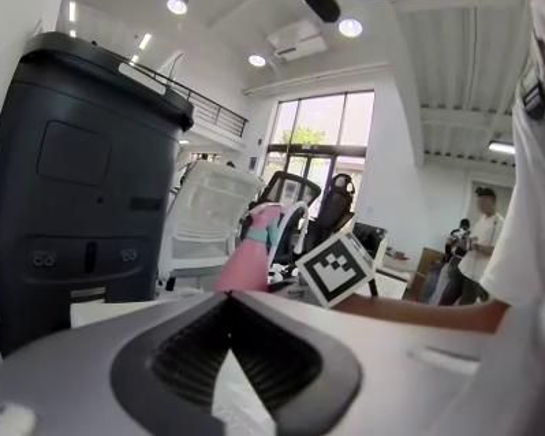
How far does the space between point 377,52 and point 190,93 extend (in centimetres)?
480.6

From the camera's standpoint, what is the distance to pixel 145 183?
19.24 inches

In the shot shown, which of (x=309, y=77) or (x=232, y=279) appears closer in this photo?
(x=232, y=279)

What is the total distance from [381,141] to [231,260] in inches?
198.90

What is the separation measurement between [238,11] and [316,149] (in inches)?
155.71

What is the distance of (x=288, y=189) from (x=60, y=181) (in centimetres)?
105.3

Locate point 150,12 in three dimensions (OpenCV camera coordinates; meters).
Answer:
(-2.673, -4.997, 2.961)

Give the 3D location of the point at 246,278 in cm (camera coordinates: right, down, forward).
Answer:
(-3.4, 8.3, 27.9)

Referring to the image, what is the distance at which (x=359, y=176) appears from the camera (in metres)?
4.772

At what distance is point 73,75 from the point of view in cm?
23.3

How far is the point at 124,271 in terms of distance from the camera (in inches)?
19.40

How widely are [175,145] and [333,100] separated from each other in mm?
5700

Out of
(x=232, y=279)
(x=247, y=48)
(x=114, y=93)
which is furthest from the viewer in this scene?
(x=247, y=48)

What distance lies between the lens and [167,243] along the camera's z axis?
769mm

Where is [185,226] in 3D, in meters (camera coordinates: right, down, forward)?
(-0.379, 0.042, 0.847)

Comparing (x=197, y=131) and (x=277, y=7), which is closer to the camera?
(x=277, y=7)

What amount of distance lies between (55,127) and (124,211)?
268 millimetres

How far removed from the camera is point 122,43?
10.251 ft

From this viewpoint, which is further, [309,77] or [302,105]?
[302,105]

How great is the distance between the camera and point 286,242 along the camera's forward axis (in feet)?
4.859

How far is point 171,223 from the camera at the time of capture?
2.554 feet

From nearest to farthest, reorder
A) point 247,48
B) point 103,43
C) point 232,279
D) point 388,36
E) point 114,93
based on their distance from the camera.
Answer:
point 232,279 → point 114,93 → point 388,36 → point 103,43 → point 247,48

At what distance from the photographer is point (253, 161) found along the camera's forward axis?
6.174m
